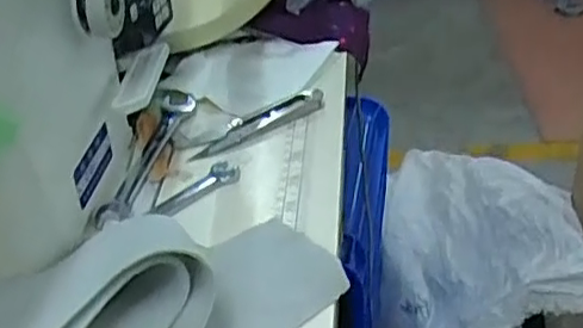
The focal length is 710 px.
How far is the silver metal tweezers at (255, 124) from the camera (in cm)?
52.0
